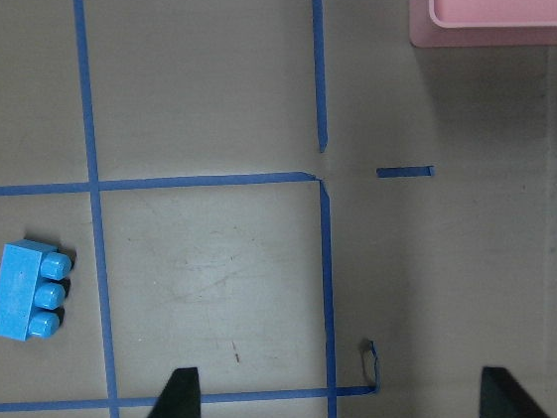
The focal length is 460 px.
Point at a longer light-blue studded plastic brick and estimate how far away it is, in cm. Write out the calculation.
Pixel: (28, 296)
Opposite edges: (21, 339), (40, 244)
Span in the image = √((40 − 21)² + (339 − 244)²) = 97 px
Physical span ≈ 9.9 cm
Depth = focal length × physical span / span in the image = 460 × 9.9 / 97 = 46.9 cm
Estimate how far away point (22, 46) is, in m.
0.463
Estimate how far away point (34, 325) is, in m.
0.469
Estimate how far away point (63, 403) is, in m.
0.505
